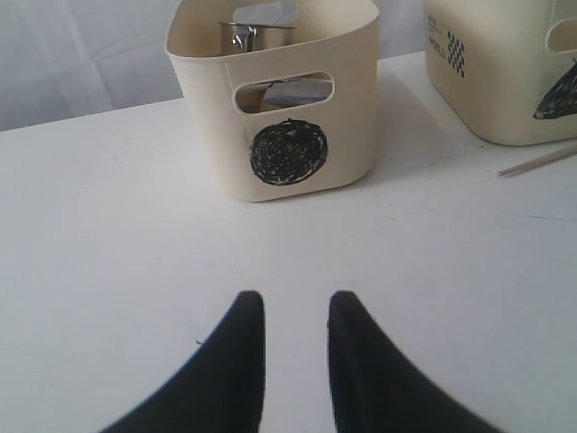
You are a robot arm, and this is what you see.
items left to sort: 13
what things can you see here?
two bins, a thin stick, some metallic items and gripper fingers
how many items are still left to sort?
13 items
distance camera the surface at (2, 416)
32.0 centimeters.
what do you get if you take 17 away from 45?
45 minus 17 is 28.
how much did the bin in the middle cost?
can't tell from a photo
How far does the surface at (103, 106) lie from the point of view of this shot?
Its depth is about 76.0 centimeters.
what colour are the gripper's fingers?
black
